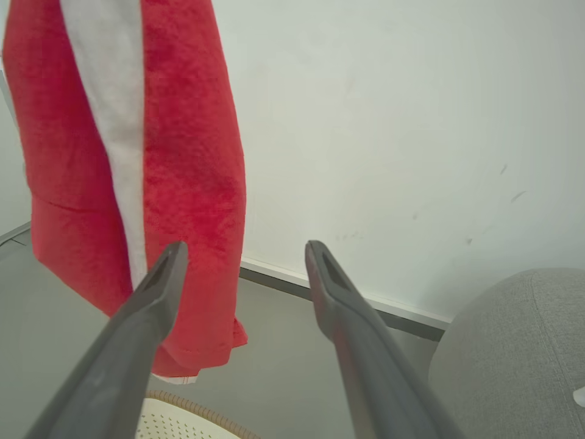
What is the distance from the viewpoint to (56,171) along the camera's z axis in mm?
136

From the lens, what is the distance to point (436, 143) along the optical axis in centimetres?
47.2

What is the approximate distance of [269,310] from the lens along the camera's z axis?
0.70 meters

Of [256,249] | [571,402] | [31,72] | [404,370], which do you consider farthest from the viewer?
[256,249]

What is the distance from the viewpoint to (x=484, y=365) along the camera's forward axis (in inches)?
13.44

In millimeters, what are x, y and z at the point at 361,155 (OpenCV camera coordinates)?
(112, -104, 518)

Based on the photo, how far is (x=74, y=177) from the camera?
139 mm

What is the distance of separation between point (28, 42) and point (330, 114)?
43.4 centimetres

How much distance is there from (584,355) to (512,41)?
1.156ft

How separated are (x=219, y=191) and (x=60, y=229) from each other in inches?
3.41

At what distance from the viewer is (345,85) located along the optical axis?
0.48 m

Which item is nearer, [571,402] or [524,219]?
[571,402]

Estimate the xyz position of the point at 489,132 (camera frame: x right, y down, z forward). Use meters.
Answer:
(0.268, -0.118, 0.442)

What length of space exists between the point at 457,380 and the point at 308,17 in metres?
0.53

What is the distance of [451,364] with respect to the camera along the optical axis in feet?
1.35

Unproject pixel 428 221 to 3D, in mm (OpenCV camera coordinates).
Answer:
(227, 4, 527)

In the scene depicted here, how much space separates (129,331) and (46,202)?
0.12 m

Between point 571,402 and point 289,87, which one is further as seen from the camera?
point 289,87

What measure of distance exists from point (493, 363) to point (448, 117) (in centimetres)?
32.2

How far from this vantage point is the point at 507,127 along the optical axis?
43.2cm

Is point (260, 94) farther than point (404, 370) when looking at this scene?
Yes

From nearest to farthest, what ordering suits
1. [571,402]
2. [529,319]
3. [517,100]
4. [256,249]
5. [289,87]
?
1. [571,402]
2. [529,319]
3. [517,100]
4. [289,87]
5. [256,249]

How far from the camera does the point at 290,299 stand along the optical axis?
72.6 centimetres
